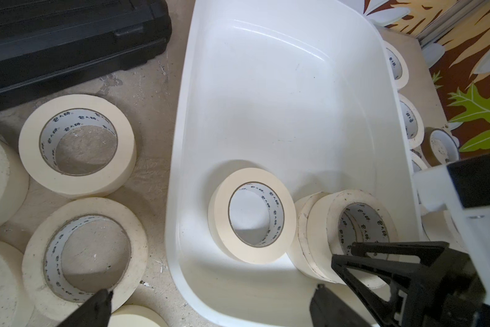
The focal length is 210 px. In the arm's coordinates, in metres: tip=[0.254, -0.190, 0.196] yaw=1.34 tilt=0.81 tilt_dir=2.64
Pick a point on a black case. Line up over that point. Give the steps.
Black case: at (17, 42)
Going straight down, the gripper lands at: (187, 278)
Gap right in the image ≈ -0.179 m
Gap up in the image ≈ 0.211 m
Image right, in the arm's axes = (cos(yaw), sin(yaw)) = (cos(1.34), sin(1.34)) = (0.229, 0.973)
Image up, in the arm's axes = (-sin(yaw), cos(yaw)) = (-0.973, 0.229)
Move = gap right × image right + gap up × image up = -0.179 × (0.229, 0.973) + 0.211 × (-0.973, 0.229) = (-0.246, -0.126) m
Goal = tip + move = (0.254, -0.190) + (-0.246, -0.126) = (0.008, -0.316) m
Distance to move = √((-0.246)² + (-0.126)²) = 0.276 m
Lined up already (within 0.02 m)? 0.276 ≥ 0.02, so no
